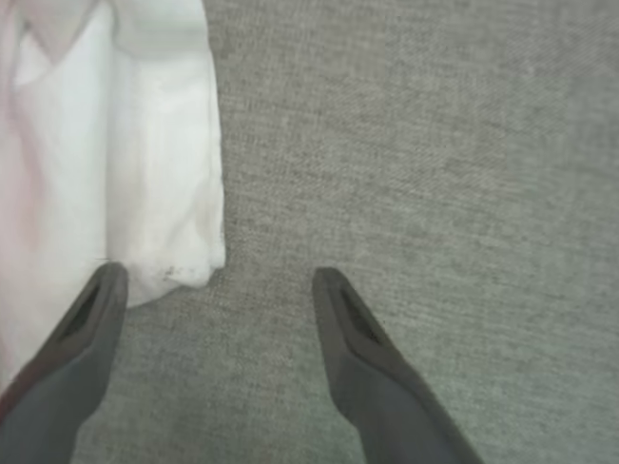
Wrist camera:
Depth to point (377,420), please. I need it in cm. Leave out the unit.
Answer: 7.6
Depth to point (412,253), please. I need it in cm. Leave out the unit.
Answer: 11.5
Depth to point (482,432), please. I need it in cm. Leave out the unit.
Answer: 11.5
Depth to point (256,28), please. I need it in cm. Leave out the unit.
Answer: 11.5
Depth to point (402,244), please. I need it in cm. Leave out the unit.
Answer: 11.5
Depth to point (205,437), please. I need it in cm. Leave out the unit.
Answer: 10.7
